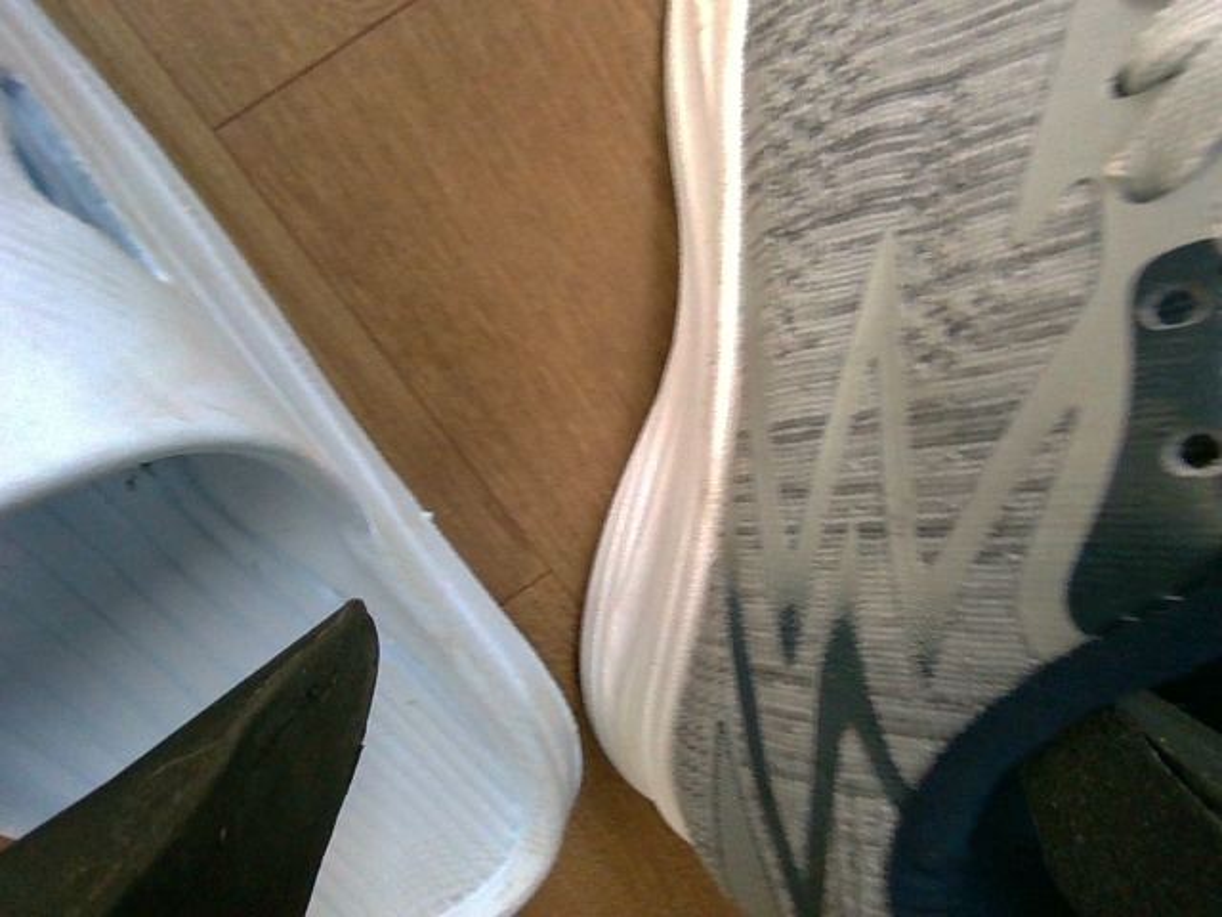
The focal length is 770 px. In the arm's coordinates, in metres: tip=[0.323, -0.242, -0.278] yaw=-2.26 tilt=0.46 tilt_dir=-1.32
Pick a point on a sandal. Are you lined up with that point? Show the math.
Sandal: pixel (228, 572)
Spot straight below the gripper: (563, 518)
Gap right in the picture ≈ -0.064 m
Gap up in the picture ≈ -0.005 m
Picture right, in the arm's axes = (cos(yaw), sin(yaw)) = (cos(-2.26), sin(-2.26)) = (-0.636, -0.772)
Picture up, in the arm's axes = (-sin(yaw), cos(yaw)) = (0.772, -0.636)
Move = gap right × picture right + gap up × picture up = -0.064 × (-0.636, -0.772) + (-0.005) × (0.772, -0.636) = (0.037, 0.053) m
Target = tip + move = (0.323, -0.242) + (0.037, 0.053) = (0.360, -0.189) m
Length of the move = √(0.037² + 0.053²) = 0.065 m
Lined up (within 0.02 m)? 0.065 ≥ 0.02, so no
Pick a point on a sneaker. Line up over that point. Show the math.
Sneaker: pixel (898, 384)
Spot straight below the gripper: (563, 518)
Gap right in the picture ≈ 0.021 m
Gap up in the picture ≈ 0.033 m
Picture right, in the arm's axes = (cos(yaw), sin(yaw)) = (cos(-2.26), sin(-2.26)) = (-0.636, -0.772)
Picture up, in the arm's axes = (-sin(yaw), cos(yaw)) = (0.772, -0.636)
Move = gap right × picture right + gap up × picture up = 0.021 × (-0.636, -0.772) + 0.033 × (0.772, -0.636) = (0.012, -0.037) m
Target = tip + move = (0.323, -0.242) + (0.012, -0.037) = (0.335, -0.279) m
Length of the move = √(0.012² + (-0.037)²) = 0.039 m
Lined up already (within 0.02 m)? 0.039 ≥ 0.02, so no
